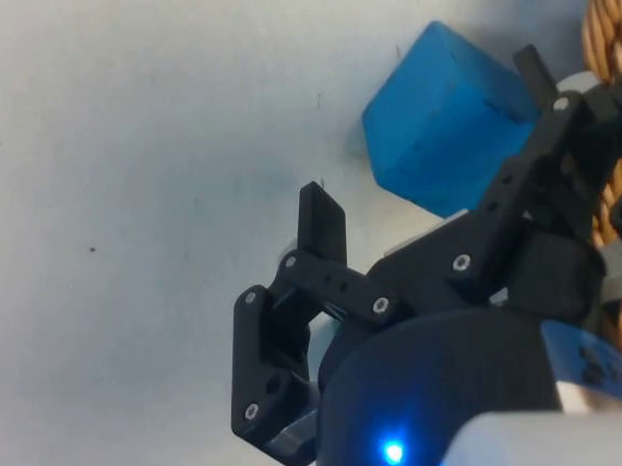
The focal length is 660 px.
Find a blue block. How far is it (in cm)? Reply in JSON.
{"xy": [452, 111], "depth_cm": 21.7}
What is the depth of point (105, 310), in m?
0.345
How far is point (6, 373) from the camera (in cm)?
37.1
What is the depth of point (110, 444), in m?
0.423
